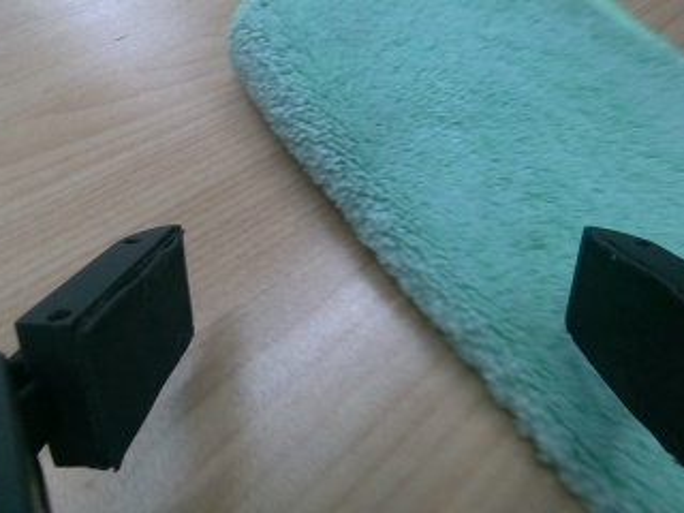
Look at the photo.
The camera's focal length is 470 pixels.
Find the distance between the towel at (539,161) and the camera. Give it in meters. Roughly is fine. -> 0.13 m
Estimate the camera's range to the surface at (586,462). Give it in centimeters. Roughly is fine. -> 10 cm
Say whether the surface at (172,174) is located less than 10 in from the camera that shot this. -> yep
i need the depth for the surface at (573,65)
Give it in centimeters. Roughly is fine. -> 15 cm
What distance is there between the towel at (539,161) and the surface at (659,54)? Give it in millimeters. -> 75 mm
